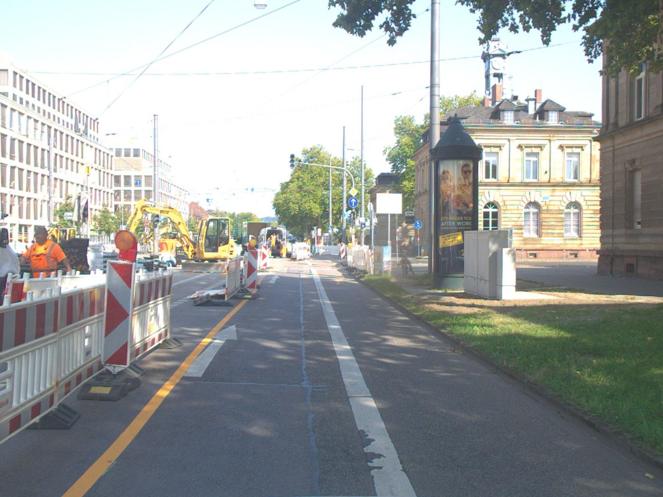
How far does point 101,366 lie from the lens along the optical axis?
7089mm

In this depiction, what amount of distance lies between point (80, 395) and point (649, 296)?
14.2m

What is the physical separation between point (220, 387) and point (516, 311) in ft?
27.8

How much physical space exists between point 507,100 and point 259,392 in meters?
53.6

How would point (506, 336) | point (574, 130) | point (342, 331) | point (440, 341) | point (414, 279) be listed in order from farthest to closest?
point (574, 130) > point (414, 279) > point (342, 331) > point (440, 341) > point (506, 336)

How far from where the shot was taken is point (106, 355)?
6.95 meters

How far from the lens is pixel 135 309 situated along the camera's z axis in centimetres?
714

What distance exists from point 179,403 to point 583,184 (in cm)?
5403

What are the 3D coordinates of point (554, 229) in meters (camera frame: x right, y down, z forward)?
(18.16, -1.44, 55.74)

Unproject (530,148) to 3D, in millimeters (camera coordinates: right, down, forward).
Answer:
(16216, -7777, 55674)

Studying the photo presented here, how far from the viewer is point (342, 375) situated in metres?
8.18

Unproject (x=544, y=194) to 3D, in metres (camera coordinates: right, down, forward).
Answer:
(17.37, -4.18, 55.76)

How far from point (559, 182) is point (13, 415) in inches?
2171

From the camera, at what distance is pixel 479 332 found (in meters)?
11.2

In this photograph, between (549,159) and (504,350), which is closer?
(504,350)

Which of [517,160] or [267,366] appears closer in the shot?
[267,366]

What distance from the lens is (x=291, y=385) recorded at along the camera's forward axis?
25.0 ft

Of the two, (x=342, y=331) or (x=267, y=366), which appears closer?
(x=267, y=366)

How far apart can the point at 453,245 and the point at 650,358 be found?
13121 mm

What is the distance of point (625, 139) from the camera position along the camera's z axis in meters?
26.2

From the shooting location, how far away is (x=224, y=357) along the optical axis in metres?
9.10

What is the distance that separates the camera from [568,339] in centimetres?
968

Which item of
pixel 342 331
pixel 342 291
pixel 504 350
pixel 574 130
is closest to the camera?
pixel 504 350
